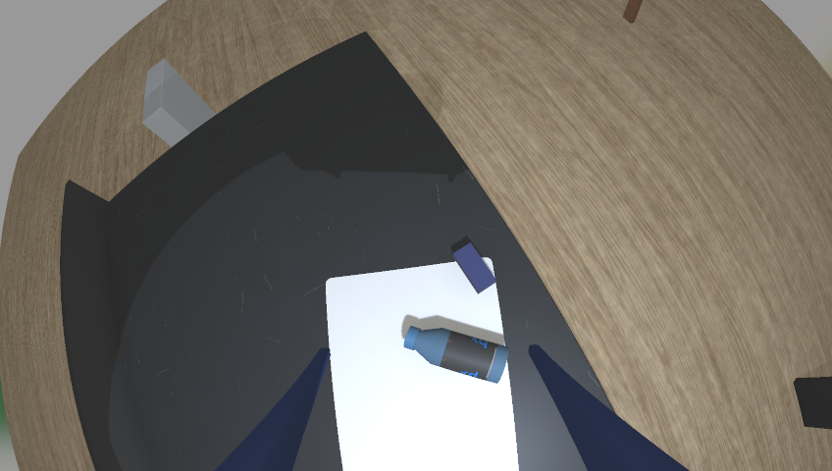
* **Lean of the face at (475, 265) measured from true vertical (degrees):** 90
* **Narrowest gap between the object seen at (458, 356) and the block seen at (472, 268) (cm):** 5.8
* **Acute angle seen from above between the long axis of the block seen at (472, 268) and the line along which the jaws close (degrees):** 59
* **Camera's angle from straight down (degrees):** 20
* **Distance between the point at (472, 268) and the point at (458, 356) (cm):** 11.9
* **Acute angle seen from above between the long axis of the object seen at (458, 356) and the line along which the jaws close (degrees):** 19
